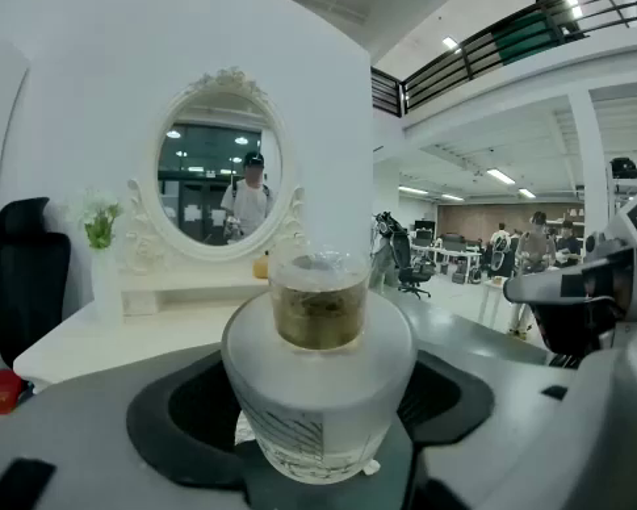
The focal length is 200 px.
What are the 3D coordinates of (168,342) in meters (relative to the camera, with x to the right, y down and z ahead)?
(-0.350, 0.210, 0.383)

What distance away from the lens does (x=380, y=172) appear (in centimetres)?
354.0

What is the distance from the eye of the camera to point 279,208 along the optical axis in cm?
69.4

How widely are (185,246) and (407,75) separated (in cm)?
389.7

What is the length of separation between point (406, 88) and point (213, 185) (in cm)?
359.1

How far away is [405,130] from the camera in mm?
2672

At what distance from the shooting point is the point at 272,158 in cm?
69.2

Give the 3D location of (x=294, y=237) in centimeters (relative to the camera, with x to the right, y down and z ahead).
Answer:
(-9.0, -6.7, 74.7)

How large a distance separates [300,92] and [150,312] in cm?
97.7

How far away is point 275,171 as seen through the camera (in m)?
0.699

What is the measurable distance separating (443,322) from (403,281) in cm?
138.4

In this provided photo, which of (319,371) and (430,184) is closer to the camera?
(319,371)

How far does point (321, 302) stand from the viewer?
0.064 m

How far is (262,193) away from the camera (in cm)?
71.4

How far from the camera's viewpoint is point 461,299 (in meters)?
3.277

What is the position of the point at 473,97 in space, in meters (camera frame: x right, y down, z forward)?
(1.863, -1.843, 1.594)

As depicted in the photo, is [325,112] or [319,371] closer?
[319,371]

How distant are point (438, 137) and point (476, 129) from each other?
55.9 centimetres

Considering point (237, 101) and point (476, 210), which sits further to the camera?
point (476, 210)

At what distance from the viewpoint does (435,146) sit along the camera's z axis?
305.5 centimetres

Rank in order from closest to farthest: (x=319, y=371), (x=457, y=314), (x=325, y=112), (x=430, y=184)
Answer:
(x=319, y=371)
(x=325, y=112)
(x=457, y=314)
(x=430, y=184)

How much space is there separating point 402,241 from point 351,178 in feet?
6.136

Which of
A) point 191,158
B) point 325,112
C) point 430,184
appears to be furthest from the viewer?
point 430,184
